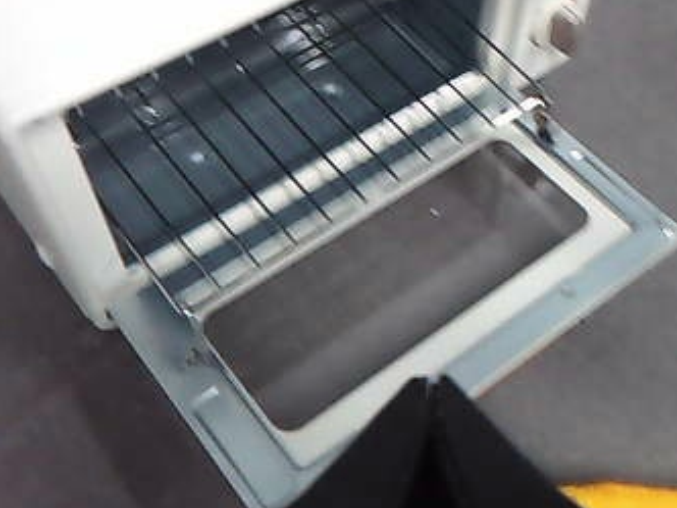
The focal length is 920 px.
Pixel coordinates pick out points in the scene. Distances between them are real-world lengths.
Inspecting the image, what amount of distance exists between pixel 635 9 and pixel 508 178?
7.87 inches

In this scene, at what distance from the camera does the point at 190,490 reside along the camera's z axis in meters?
0.506

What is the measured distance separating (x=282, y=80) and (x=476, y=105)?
131 millimetres

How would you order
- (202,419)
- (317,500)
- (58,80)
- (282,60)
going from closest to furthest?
(317,500), (58,80), (202,419), (282,60)

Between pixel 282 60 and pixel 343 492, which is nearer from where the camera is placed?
pixel 343 492

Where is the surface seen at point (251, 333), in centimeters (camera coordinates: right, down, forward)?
(-5.0, 4.7, 55.4)

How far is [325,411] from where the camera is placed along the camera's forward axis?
1.721ft

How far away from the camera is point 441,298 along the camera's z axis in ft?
1.832

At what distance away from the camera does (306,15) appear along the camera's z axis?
25.39 inches

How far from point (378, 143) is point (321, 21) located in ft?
0.392

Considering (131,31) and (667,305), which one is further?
(667,305)

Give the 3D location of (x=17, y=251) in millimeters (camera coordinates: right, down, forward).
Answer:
(-195, -2, 591)

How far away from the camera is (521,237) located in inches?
22.86

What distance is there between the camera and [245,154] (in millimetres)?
587

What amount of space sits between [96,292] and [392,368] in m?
0.159

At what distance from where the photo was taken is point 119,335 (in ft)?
1.827

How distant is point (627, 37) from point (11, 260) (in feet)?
1.491

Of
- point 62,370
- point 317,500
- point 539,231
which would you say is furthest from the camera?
point 539,231

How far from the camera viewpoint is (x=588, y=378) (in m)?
0.528

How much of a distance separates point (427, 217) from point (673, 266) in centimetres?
15.9

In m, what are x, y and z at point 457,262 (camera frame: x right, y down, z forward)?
(0.074, 0.005, 0.571)

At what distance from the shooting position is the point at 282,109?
0.606 meters
